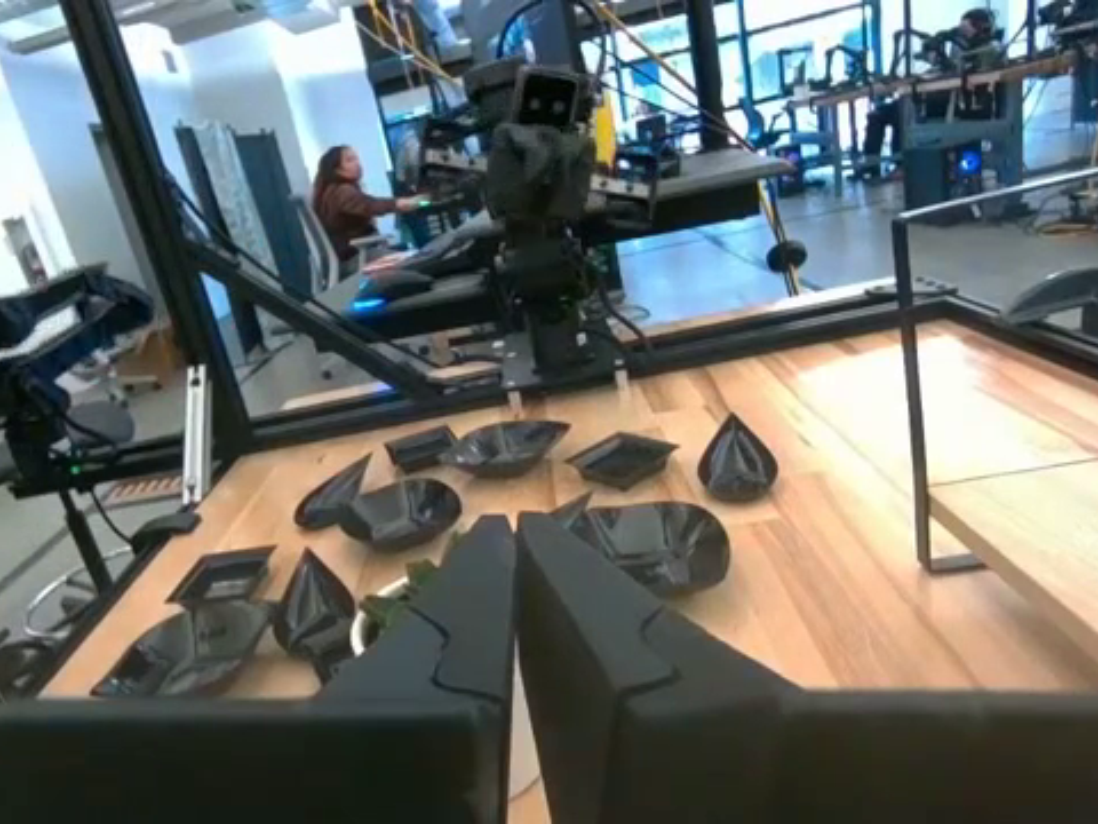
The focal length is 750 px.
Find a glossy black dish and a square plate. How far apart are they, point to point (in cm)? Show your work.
Glossy black dish: pixel (396, 516), depth ≈ 53.1 cm
Square plate: pixel (625, 458), depth ≈ 55.1 cm
Gap in the image plane ≈ 17.2 cm
Depth gap = 55.1 - 53.1 = 2.0 cm
Total distance = √(gap in the image plane² + depth gap²) = √(17.2² + 2.0²) = 17.3 cm
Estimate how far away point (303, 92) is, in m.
4.28
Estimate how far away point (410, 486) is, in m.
0.57
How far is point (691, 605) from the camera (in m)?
0.40
